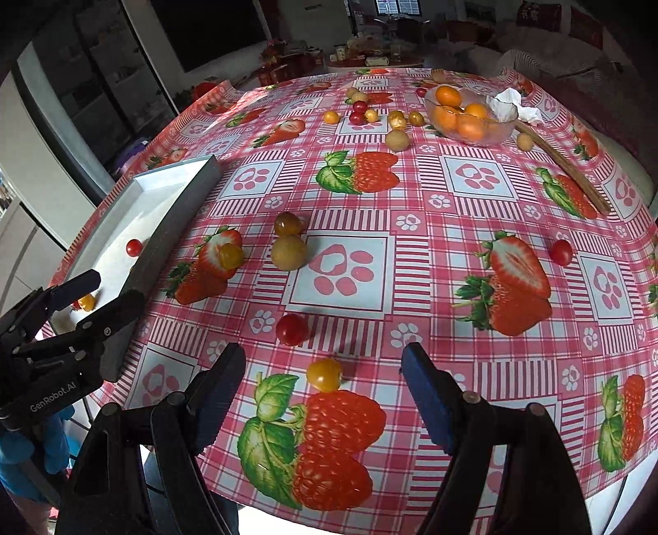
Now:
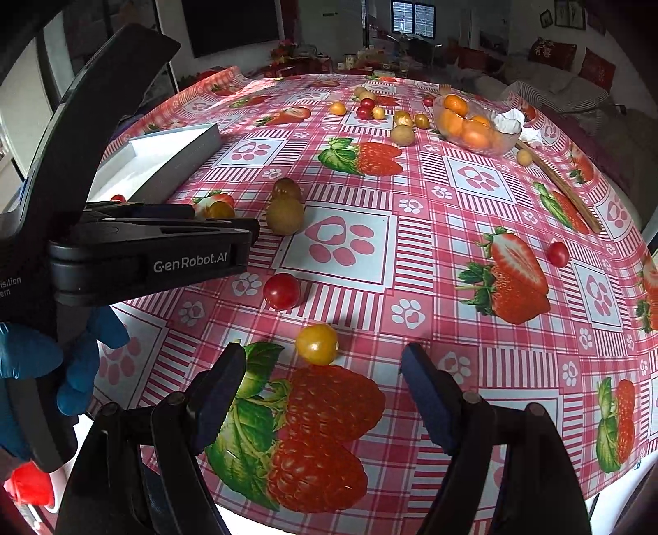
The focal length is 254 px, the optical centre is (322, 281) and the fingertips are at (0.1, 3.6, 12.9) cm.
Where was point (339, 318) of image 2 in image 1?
[344, 347]
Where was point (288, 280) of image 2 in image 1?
[296, 316]
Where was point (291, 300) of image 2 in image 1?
[299, 338]
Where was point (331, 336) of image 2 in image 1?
[336, 367]
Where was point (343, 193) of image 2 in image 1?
[342, 217]
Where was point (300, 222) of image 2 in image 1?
[303, 257]
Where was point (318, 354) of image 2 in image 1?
[324, 385]
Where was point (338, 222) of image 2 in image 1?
[338, 251]
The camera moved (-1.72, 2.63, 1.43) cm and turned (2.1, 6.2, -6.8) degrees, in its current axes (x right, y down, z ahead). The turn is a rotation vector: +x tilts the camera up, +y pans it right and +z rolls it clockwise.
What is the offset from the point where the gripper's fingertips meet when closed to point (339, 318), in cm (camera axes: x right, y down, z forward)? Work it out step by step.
In image 1: (344, 347)
Lens distortion: small
Corrected for the turn = (344, 347) rotated by (-2.1, -6.2, 6.8) degrees = (308, 357)
Shift in y = 357 − 318 = 39 px
Pixels from centre = 357 − 281 = 76 px
Depth = (focal length × move down − pixels from centre × move ahead) ÷ shift = (254 × 2.63 − 76 × 1.43) ÷ 39 = (668.02 − 108.68) ÷ 39 = 559.34 ÷ 39 = 14.3 cm
Right of the camera = (x − centre x) × depth ÷ focal length = (339 − 322) × 14.3 ÷ 254 = 1.0 cm
Down from the camera = (y − centre y) × depth ÷ focal length = (318 − 281) × 14.3 ÷ 254 = 2.1 cm
Offset = (right, down, depth) − fingertips = (1.0, 2.1, 14.3) − (0.1, 3.6, 12.9) = (0.9, -1.5, 1.4) cm
Would the fingertips close on that exact spot? no
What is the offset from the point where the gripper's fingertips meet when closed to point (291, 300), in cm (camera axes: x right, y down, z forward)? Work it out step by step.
In image 1: (299, 338)
Lens distortion: small
Corrected for the turn = (299, 338) rotated by (-2.1, -6.2, 6.8) degrees = (263, 344)
Shift in y = 344 − 300 = 44 px
Pixels from centre = 344 − 281 = 63 px
Depth = (focal length × move down − pixels from centre × move ahead) ÷ shift = (254 × 2.63 − 63 × 1.43) ÷ 44 = (668.02 − 90.09) ÷ 44 = 577.93 ÷ 44 = 13.1 cm
Right of the camera = (x − centre x) × depth ÷ focal length = (291 − 322) × 13.1 ÷ 254 = -1.6 cm
Down from the camera = (y − centre y) × depth ÷ focal length = (300 − 281) × 13.1 ÷ 254 = 1.0 cm
Offset = (right, down, depth) − fingertips = (-1.6, 1.0, 13.1) − (0.1, 3.6, 12.9) = (-1.7, -2.6, 0.2) cm
Would the fingertips close on that exact spot? no
